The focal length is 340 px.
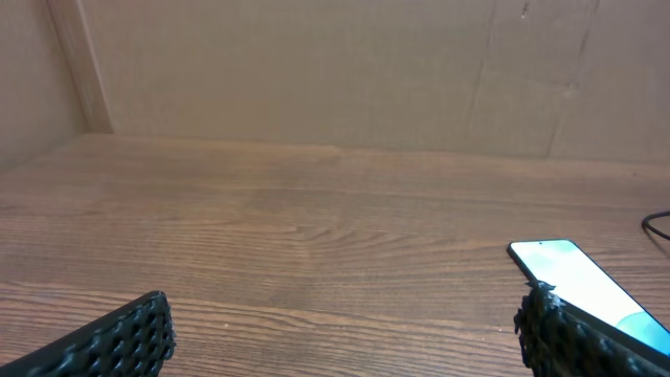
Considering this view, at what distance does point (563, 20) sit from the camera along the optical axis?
497 mm

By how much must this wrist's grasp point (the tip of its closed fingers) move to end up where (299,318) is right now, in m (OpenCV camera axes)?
(-0.030, 0.078, 0.197)

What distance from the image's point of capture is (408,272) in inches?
13.45

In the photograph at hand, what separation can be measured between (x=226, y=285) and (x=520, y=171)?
1.536 feet

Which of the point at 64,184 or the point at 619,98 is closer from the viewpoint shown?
the point at 64,184

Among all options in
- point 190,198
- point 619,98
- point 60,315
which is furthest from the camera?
point 619,98

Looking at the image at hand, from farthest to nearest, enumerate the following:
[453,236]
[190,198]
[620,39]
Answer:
[620,39], [190,198], [453,236]

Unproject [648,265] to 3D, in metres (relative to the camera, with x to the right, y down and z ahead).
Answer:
(0.328, 0.080, 0.354)

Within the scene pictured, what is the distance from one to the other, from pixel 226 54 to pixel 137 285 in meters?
0.399

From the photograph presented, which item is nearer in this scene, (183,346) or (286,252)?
(183,346)

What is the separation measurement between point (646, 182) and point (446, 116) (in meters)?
0.313

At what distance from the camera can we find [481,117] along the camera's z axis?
22.72 inches

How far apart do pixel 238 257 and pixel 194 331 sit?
9.3 cm

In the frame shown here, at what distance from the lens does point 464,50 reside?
20.82 inches

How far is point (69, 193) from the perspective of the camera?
467 millimetres

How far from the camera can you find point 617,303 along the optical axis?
298 mm

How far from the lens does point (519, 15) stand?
0.499 m

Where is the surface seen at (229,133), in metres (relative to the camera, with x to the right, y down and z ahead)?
(-0.198, -0.104, 0.634)

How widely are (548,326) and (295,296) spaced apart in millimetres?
257

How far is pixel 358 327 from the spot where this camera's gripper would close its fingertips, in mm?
208

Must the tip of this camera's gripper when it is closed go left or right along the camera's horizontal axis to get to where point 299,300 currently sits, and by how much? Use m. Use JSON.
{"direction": "left", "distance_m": 0.032}

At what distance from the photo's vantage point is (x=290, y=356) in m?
0.261

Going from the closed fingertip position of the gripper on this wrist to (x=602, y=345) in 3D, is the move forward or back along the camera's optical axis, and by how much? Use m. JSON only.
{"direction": "back", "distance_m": 0.028}

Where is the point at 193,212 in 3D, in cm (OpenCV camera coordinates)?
(-18.1, 2.9, 43.1)

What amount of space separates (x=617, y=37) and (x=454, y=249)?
42.9 centimetres

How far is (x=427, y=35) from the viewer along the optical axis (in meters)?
0.523

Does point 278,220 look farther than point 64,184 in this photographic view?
No
